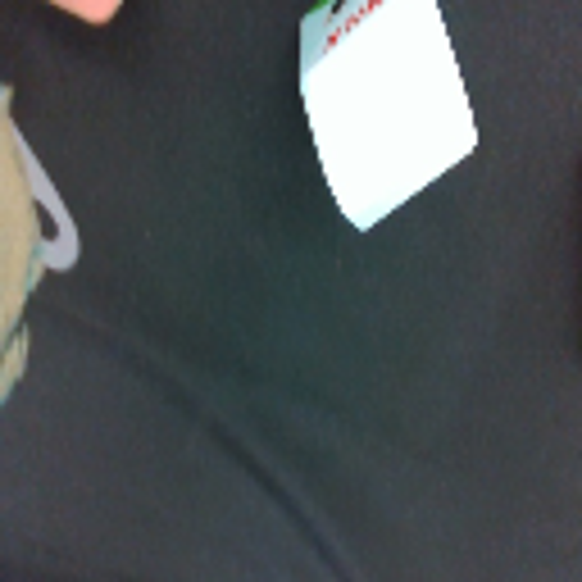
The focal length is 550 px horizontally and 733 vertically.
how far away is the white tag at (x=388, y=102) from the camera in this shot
0.186 m.
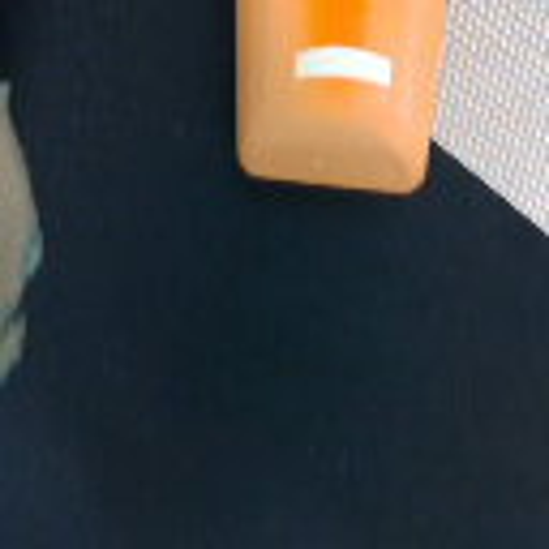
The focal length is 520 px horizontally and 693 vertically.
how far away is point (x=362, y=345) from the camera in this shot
0.161 m.
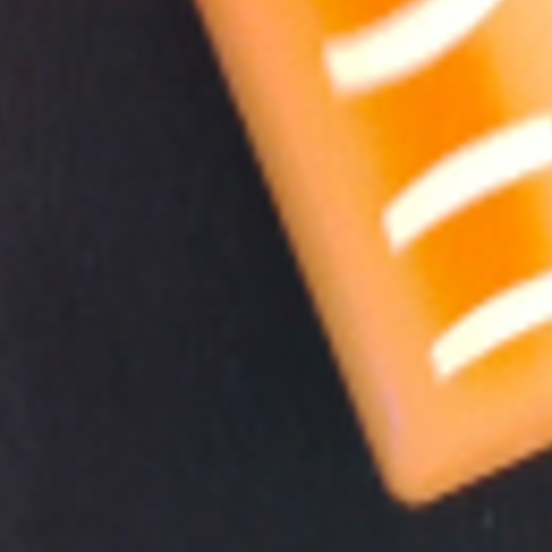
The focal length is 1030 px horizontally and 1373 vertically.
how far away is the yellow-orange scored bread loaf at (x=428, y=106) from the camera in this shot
0.104 m.
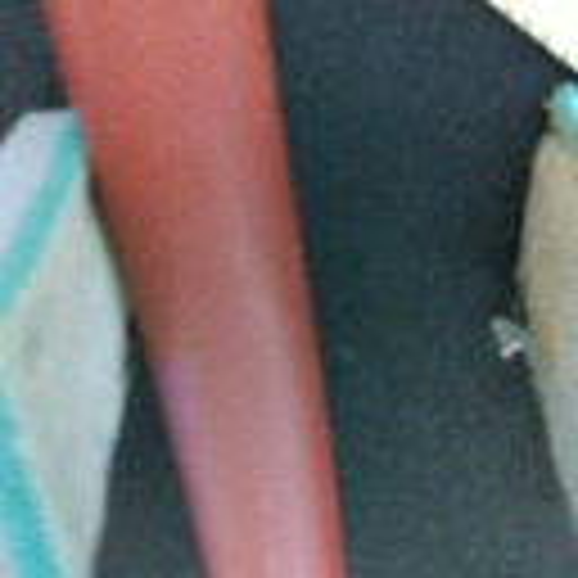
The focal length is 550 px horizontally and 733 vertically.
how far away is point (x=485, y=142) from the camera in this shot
0.089 m.
